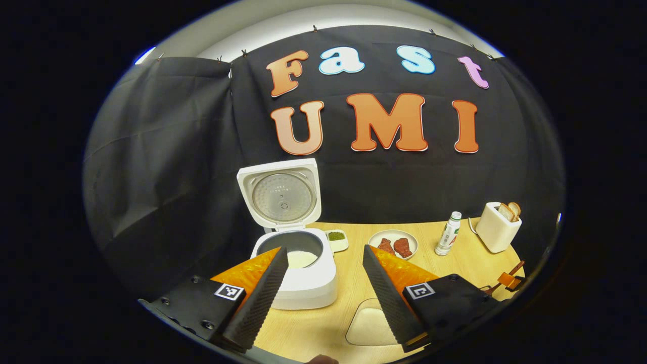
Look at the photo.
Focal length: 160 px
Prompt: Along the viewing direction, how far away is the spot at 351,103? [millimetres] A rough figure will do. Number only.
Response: 639

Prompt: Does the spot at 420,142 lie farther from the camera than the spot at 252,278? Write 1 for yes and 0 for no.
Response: 1

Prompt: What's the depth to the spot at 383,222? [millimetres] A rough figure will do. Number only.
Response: 769

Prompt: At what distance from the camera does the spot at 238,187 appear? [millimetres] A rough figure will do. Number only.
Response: 955

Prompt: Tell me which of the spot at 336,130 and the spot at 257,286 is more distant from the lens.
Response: spot at 336,130

